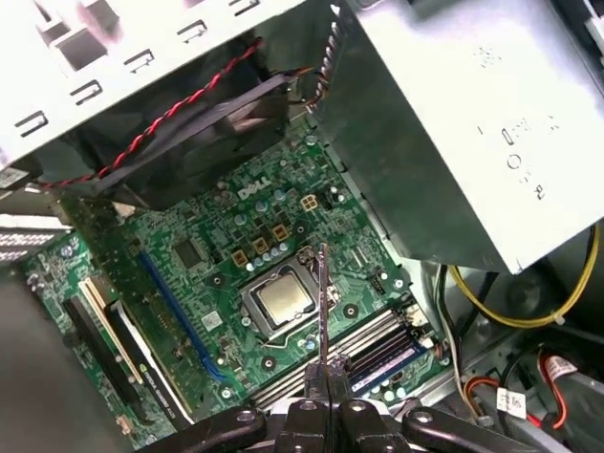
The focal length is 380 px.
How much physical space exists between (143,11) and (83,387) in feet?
0.963

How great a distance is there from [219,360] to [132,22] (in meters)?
0.274

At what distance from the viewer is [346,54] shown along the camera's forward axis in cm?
18.7

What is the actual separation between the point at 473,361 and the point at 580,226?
0.605 feet

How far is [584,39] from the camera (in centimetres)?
16.1

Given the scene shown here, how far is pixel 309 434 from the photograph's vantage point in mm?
90

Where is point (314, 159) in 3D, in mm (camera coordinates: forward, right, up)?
(299, 10, 53)

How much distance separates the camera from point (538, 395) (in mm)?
305

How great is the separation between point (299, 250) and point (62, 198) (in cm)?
15.9

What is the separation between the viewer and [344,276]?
0.975ft

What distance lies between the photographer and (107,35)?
0.300 m

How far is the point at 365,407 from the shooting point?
0.108 m

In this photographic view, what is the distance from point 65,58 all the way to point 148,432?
279 millimetres

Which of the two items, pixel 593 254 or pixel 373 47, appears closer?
pixel 373 47

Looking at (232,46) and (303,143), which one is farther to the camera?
(303,143)

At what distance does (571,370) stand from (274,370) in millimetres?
202

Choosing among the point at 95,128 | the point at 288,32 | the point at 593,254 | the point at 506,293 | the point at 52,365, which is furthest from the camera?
the point at 506,293

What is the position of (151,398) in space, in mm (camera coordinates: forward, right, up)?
(283, -114, -130)

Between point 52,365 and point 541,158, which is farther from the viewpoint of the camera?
point 52,365

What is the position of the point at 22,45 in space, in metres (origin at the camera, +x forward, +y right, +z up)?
(0.301, -0.223, 0.144)

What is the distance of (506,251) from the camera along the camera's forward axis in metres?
0.159

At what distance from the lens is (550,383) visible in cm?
24.0

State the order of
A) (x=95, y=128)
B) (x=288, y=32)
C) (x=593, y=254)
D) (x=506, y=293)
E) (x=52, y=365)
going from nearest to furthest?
(x=95, y=128), (x=288, y=32), (x=593, y=254), (x=52, y=365), (x=506, y=293)
